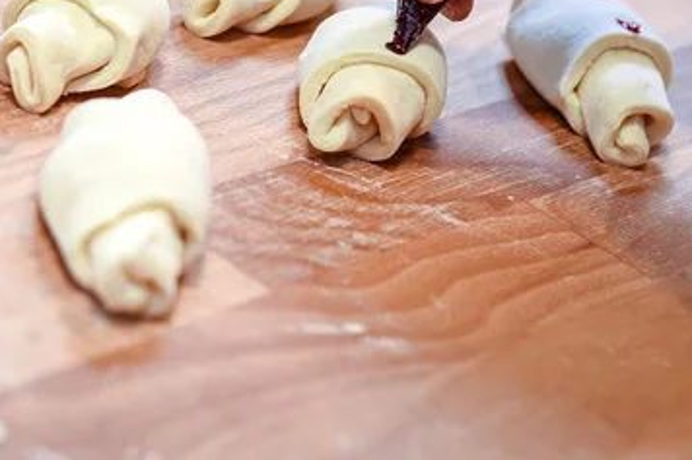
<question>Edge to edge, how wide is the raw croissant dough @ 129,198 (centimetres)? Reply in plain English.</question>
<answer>The physical width of the raw croissant dough @ 129,198 comes out to 4.9 centimetres.</answer>
